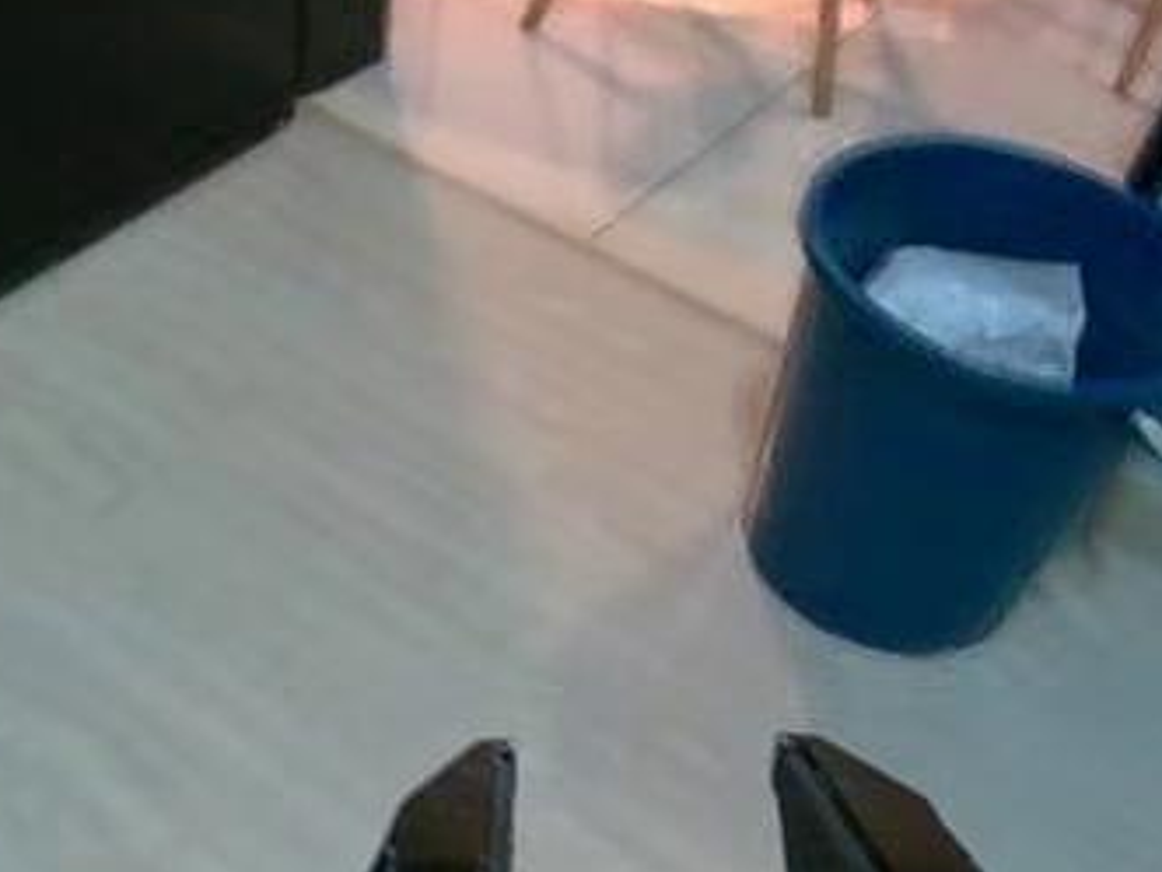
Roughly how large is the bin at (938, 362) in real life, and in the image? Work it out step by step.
Real size ≈ 35.6 cm
Endpoints: (761, 568), (1097, 179)
Apparent size = sqrt((1097 - 761)^2 + (568 - 179)^2) = 514 px
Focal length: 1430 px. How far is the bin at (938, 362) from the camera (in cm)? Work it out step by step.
Distance from the camera = focal length * real size / apparent size = 1430 * 35.6 / 514 = 99.0 cm
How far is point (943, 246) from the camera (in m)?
1.040
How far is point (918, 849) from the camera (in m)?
0.088
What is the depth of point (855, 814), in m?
0.092
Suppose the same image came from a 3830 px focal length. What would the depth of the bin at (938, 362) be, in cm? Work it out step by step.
Distance from the camera = focal length * real size / apparent size = 3830 * 35.6 / 514 = 265.3 cm
